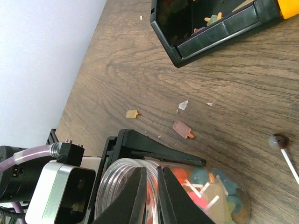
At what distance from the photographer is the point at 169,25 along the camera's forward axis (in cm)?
23.8

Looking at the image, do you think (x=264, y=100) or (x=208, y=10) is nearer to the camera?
(x=264, y=100)

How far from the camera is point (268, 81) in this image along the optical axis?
0.181 meters

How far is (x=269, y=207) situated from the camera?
0.155 meters

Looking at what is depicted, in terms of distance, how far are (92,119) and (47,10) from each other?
0.412m

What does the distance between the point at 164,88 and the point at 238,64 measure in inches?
4.57

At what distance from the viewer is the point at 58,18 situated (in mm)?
602

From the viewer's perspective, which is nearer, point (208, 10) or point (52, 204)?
point (52, 204)

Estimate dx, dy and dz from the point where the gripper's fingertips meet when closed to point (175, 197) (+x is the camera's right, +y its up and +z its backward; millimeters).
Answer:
(8, 5, 32)

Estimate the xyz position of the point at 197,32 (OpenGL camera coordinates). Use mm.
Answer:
(57, 91, -208)

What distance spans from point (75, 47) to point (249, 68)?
0.622 m

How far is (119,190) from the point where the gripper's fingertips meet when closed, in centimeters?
4.4

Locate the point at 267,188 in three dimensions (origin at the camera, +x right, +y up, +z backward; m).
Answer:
(0.105, -0.068, -0.160)

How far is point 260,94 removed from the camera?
0.184m

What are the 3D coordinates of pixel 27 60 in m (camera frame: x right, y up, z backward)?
(-0.395, 0.167, -0.588)

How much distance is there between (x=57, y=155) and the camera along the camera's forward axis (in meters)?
0.145

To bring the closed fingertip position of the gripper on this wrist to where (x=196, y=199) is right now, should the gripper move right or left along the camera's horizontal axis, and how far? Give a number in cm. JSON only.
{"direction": "right", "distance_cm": 3.5}

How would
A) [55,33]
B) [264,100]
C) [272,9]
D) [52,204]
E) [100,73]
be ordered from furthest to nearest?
[55,33] > [100,73] > [264,100] > [272,9] > [52,204]

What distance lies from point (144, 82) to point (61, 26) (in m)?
0.467

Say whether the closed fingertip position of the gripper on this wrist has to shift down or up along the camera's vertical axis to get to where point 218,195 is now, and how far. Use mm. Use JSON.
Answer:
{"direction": "down", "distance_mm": 30}

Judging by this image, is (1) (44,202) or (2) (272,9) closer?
(1) (44,202)

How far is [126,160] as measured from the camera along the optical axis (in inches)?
4.90

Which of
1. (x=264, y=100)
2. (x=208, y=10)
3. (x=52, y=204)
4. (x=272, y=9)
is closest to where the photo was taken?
(x=52, y=204)

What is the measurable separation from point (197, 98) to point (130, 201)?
19.8cm

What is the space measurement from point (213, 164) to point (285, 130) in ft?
0.254

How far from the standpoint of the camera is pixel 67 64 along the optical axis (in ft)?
2.165

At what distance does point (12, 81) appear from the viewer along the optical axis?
582 mm
